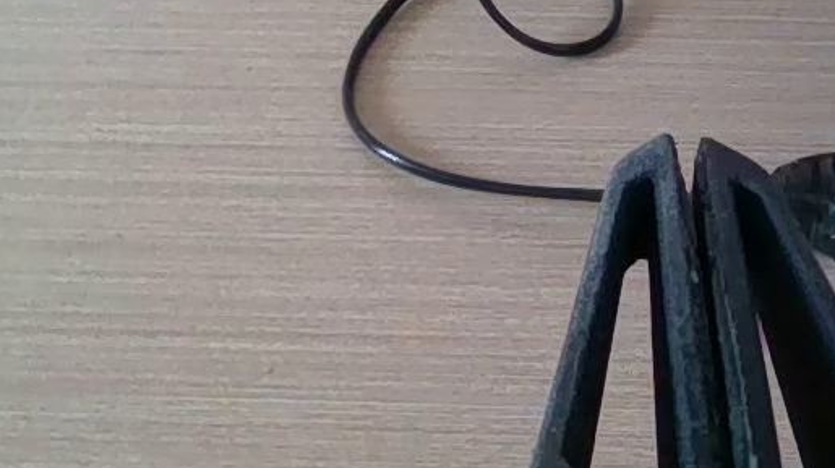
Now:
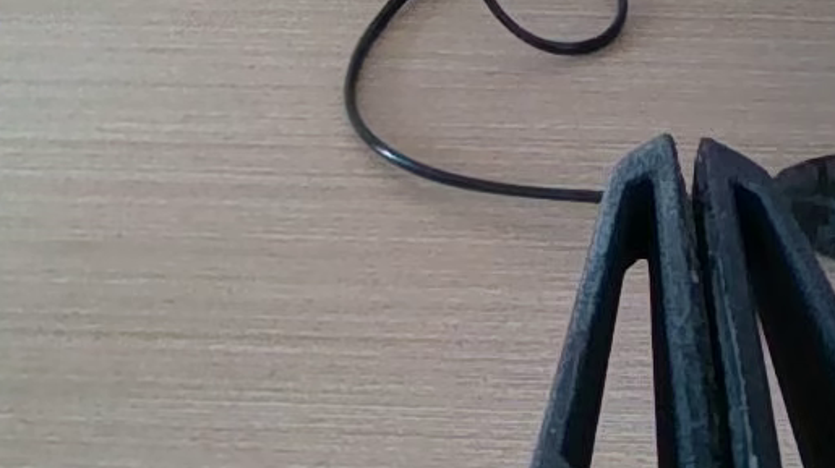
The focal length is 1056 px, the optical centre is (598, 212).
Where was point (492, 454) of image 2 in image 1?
[489, 449]
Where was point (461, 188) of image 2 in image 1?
[458, 188]
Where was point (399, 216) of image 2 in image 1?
[397, 215]
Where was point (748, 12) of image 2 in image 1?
[742, 13]
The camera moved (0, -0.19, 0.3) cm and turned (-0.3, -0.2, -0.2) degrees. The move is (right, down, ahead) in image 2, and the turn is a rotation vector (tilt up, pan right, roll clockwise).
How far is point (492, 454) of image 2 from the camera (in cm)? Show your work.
In image 1: (489, 449)
Lens distortion: small
Without the rotation = (489, 449) rotated by (0.3, 0.2, 0.2) degrees = (492, 443)
Disparity in y = 443 − 454 = -11 px
Pixels from centre = 443 − 212 = 231 px
Depth = (focal length × move down − pixels from centre × move ahead) / disparity = (1056 × (-0.19) − 231 × 0.3) / (-11) = (-200.64 − 69.3) / (-11) = -269.94 / (-11) = 24.5 cm
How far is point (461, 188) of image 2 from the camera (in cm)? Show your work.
In image 1: (458, 188)
Lens distortion: small
Without the rotation = (458, 188) rotated by (0.3, 0.2, 0.2) degrees = (462, 182)
Disparity in y = 182 − 188 = -6 px, too small to triangulate
Estimated depth ≈ 29.7 cm
